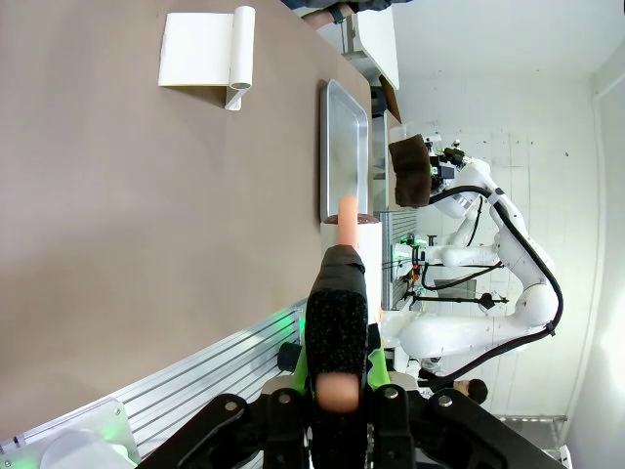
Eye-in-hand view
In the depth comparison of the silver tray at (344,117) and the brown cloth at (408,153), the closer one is the brown cloth.
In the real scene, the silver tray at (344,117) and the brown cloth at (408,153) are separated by 24 cm, point to point.
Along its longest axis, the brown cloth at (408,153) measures 15 cm.
